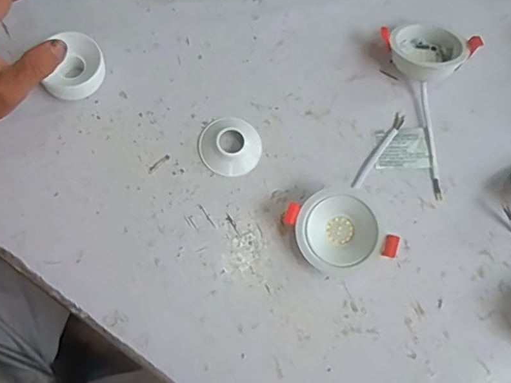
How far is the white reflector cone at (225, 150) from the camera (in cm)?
46.3
